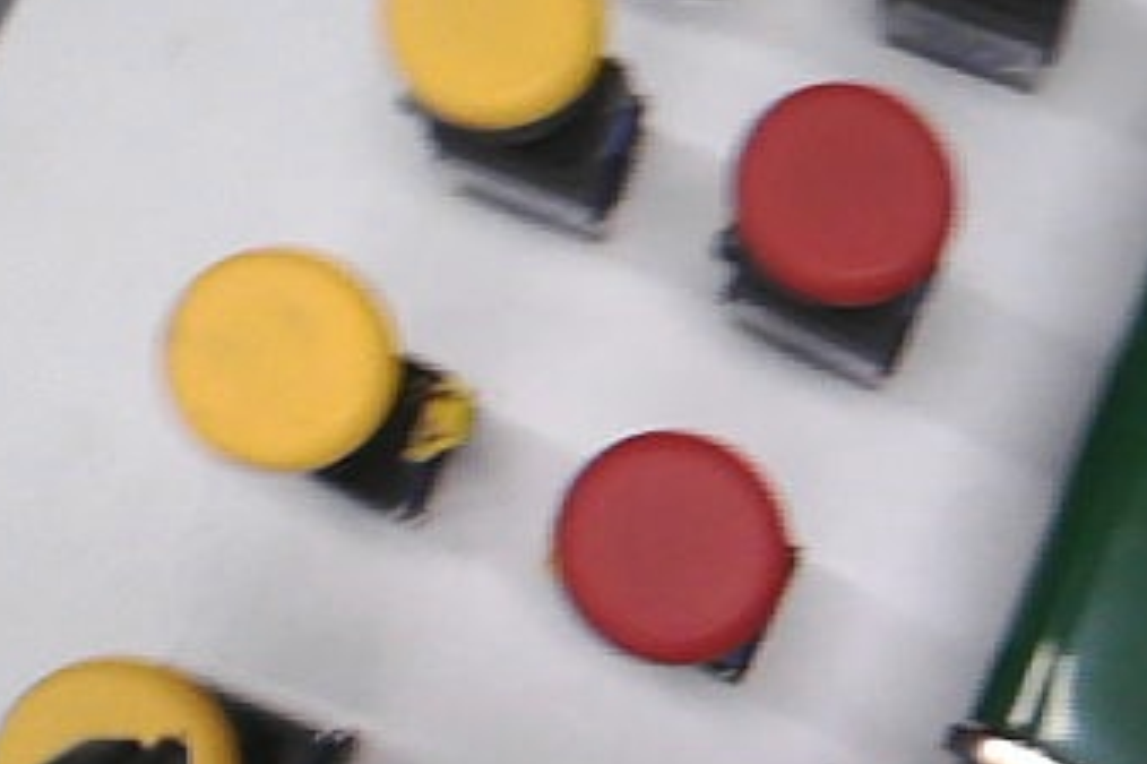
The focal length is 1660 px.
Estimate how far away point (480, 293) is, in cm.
34.6
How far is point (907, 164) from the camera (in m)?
0.27
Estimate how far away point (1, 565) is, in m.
0.34
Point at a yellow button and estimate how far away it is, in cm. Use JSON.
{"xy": [279, 348], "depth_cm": 26.9}
